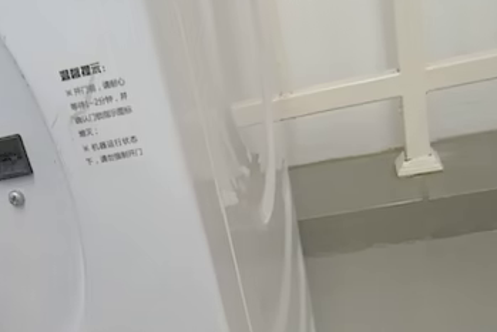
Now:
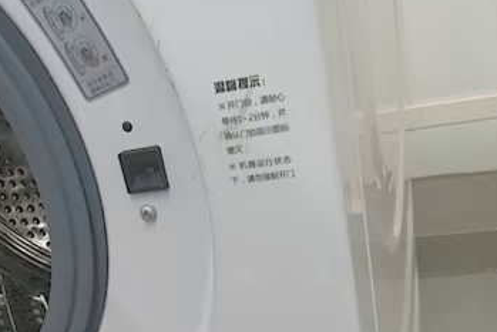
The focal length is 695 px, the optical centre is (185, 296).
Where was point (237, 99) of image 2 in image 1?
[82, 85]
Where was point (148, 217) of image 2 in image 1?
[17, 202]
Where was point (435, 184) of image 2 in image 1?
[319, 169]
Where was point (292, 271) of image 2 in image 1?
[151, 243]
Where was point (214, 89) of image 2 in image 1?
[60, 77]
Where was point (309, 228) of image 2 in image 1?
[162, 201]
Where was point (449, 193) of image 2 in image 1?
[332, 176]
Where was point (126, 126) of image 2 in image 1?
out of view
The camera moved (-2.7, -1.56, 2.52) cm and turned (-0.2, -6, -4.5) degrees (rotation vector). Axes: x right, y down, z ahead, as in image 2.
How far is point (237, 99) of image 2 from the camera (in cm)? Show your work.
Same point in image 1: (82, 85)
Lens distortion: small
Without the rotation = (82, 85) rotated by (0.2, 6, 4.5) degrees = (172, 80)
Disparity in x = 172 - 237 = -65 px
Pixels from centre = 172 - 185 = -13 px
Depth = (focal length · move right - pixels from centre · move ahead) / disparity = (695 · (-2.7) - (-13) · 2.52) / (-65) = (-1876.5 - (-32.76)) / (-65) = -1843.74 / (-65) = 28.4 cm
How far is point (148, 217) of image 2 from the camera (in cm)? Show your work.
Same point in image 1: (17, 202)
Lens distortion: small
Without the rotation = (17, 202) rotated by (0.2, 6, 4.5) degrees = (100, 191)
Disparity in x = 100 - 148 = -48 px
Pixels from centre = 100 - 185 = -85 px
Depth = (focal length · move right - pixels from centre · move ahead) / disparity = (695 · (-2.7) - (-85) · 2.52) / (-48) = (-1876.5 - (-214.2)) / (-48) = -1662.3 / (-48) = 34.6 cm
